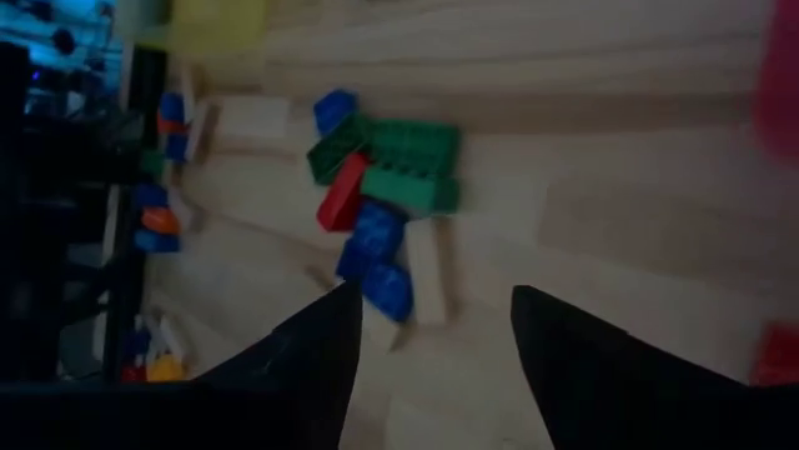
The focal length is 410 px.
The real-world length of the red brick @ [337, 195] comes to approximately 2.5 in.
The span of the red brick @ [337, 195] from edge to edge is 1.1 in.
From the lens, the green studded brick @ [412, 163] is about 11.2 in away.
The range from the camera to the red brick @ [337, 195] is 12.3 in.
